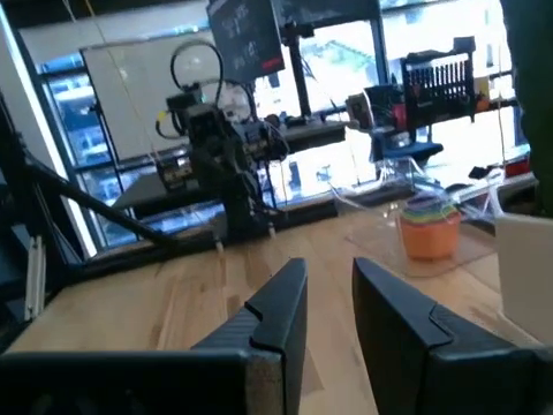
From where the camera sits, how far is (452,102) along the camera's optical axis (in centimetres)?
247.5

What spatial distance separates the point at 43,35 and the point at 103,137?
0.941m

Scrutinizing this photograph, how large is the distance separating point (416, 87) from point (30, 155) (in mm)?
2304

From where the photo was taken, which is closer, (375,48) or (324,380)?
(324,380)

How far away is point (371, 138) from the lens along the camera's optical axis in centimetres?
285.1

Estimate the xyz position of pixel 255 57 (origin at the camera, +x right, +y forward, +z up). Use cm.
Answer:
(-7.2, 131.8, 52.8)

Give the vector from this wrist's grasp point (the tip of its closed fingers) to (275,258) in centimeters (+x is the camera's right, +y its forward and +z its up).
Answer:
(-1.7, 53.7, -6.9)

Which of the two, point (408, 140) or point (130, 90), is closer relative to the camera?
point (408, 140)

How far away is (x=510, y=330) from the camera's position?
327 millimetres

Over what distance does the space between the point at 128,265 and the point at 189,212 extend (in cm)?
40.2

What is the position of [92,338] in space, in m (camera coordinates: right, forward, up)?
(-0.251, 0.523, -0.179)

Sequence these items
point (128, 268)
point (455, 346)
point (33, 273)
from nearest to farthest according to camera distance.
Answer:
point (455, 346) → point (33, 273) → point (128, 268)

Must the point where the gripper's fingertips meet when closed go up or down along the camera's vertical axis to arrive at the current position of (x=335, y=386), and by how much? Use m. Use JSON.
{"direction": "down", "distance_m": 0.145}

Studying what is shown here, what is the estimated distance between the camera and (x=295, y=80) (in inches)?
60.58

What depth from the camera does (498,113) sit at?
2.931 metres

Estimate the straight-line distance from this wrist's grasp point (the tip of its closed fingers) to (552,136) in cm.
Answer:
25.4

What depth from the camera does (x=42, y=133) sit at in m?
3.210

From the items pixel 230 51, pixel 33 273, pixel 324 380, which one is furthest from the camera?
pixel 230 51

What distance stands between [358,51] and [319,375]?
11.242 feet

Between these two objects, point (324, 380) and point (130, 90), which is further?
point (130, 90)

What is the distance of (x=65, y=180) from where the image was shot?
70.9 centimetres

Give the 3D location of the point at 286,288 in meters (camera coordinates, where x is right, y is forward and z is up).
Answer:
(0.002, 0.082, -0.018)

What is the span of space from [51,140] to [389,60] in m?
3.098

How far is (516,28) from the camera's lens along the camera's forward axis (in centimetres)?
25.3

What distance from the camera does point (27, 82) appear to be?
10.509ft

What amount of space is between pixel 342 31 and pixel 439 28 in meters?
0.907

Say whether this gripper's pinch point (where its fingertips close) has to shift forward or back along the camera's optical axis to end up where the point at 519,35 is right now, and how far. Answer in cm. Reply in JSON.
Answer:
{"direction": "forward", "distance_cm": 14.5}
